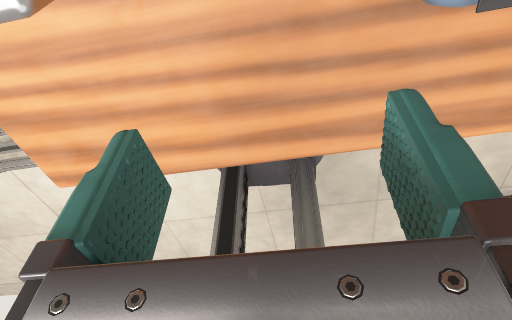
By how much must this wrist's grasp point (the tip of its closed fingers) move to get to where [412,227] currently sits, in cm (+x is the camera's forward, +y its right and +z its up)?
(-2.9, 4.7, -2.7)

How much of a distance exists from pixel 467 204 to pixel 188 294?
0.065 m

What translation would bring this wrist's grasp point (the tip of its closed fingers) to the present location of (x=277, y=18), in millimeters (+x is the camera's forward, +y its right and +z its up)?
(188, 18, 137)

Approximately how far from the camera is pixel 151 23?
0.325 meters

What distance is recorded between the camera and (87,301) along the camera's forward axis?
0.067 metres

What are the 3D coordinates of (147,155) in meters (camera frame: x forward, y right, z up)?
(0.131, -0.045, 0.002)

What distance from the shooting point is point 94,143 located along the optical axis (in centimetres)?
44.3

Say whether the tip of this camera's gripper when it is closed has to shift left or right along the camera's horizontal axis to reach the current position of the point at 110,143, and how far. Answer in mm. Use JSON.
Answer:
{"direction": "left", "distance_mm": 58}

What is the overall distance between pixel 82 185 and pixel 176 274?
0.058 metres

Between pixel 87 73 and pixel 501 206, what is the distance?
0.403 m

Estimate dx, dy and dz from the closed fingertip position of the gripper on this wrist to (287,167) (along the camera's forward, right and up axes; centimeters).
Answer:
(102.8, 11.2, -3.3)

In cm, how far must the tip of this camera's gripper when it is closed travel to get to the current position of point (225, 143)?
31.0

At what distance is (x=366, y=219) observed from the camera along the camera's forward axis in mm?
1806

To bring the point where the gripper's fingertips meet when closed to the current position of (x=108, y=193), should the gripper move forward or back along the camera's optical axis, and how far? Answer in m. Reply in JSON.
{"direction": "back", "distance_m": 0.029}

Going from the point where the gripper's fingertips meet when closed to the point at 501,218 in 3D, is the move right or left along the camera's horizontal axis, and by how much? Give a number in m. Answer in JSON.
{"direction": "right", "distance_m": 0.050}

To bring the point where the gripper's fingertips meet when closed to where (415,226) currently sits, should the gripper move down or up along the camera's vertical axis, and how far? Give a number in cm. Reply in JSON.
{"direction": "down", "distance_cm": 2.6}

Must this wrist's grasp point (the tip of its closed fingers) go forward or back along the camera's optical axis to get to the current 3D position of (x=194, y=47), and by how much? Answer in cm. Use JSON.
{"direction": "forward", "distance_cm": 21.1}

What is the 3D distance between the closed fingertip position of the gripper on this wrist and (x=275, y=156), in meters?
0.323

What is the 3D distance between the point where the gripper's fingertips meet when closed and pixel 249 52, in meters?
0.241

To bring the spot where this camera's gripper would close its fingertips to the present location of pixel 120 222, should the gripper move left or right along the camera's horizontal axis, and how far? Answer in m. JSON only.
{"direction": "left", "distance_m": 0.049}
